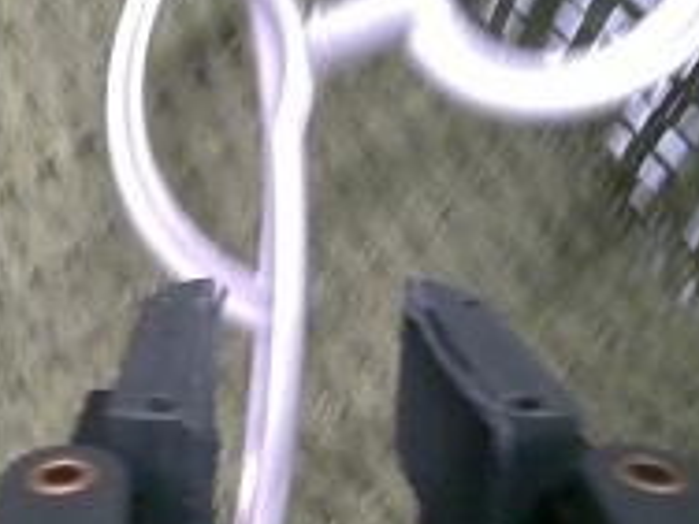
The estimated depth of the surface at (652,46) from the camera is 6 inches.
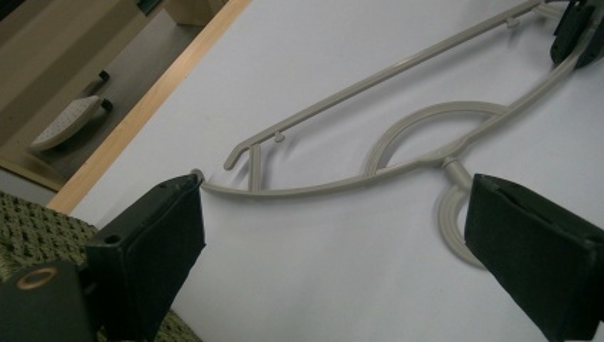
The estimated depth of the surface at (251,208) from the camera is 11 inches.
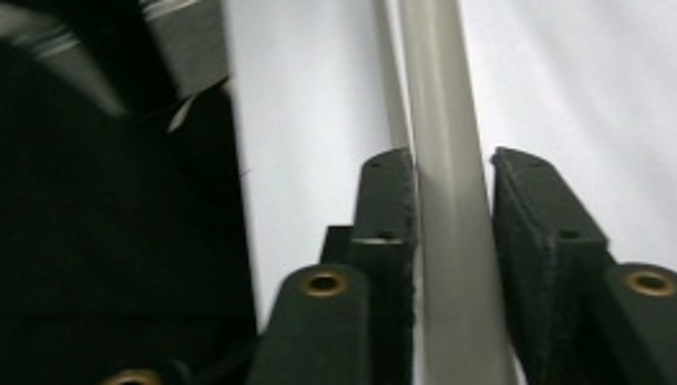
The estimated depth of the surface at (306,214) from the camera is 9 inches.
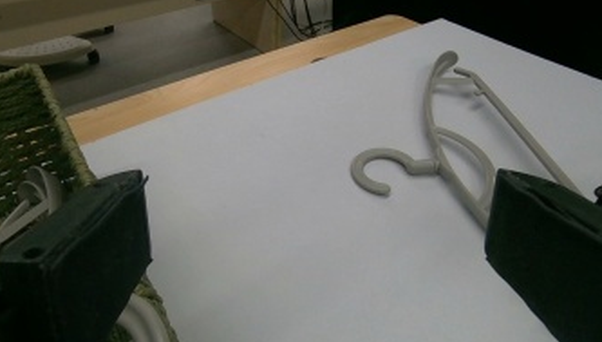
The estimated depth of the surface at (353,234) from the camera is 13 inches.
